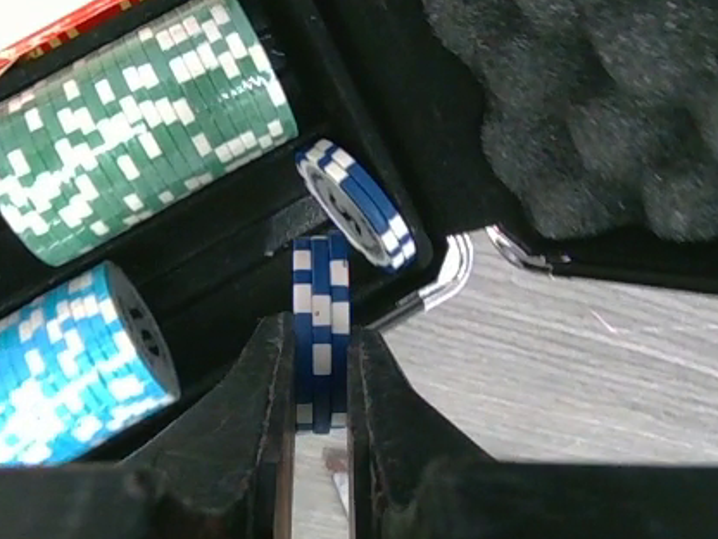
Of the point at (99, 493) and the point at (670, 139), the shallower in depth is the point at (99, 493).
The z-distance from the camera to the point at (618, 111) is 15.2 centimeters.
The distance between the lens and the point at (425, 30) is 17.4 centimeters.
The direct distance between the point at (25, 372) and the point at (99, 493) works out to 14.8 centimeters.
